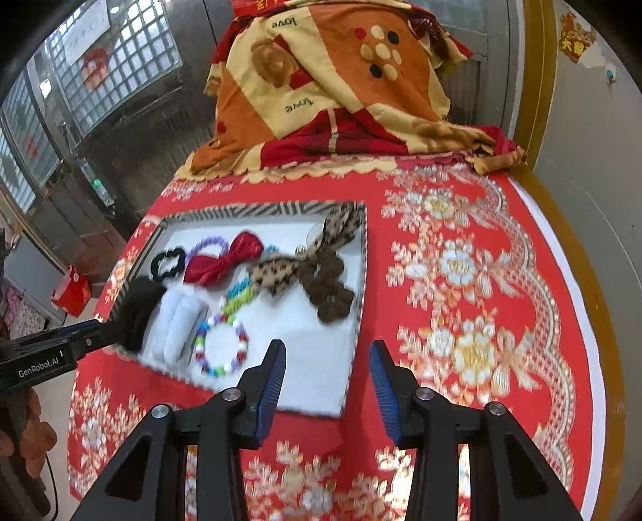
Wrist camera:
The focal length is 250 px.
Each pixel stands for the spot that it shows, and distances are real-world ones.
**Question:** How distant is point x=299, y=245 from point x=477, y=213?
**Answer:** 25.8 cm

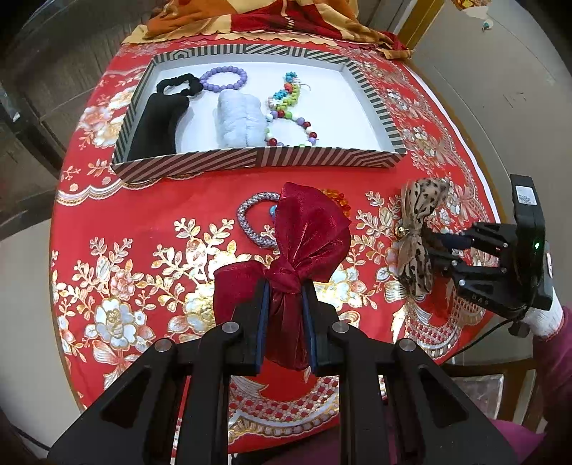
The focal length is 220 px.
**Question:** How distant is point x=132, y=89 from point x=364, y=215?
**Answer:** 38.7 cm

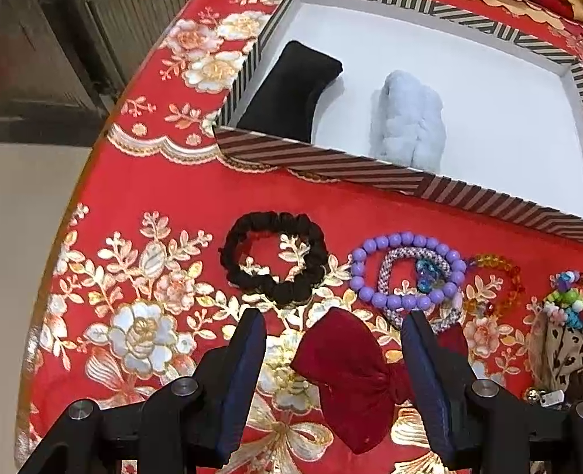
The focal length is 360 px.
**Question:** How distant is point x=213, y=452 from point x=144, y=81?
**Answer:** 31.4 cm

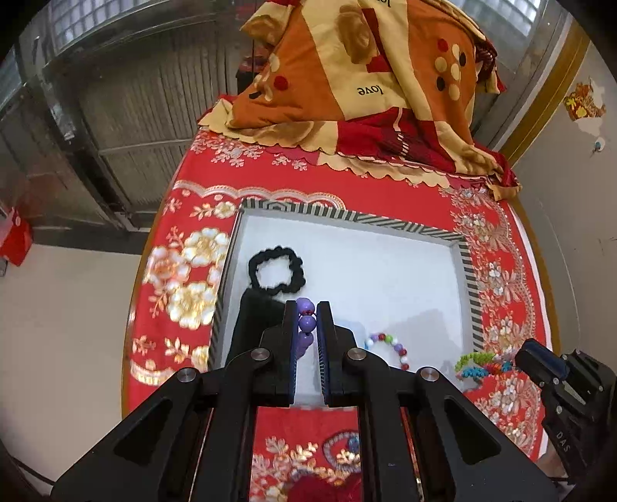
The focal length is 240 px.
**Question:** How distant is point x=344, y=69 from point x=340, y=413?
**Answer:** 55.3 cm

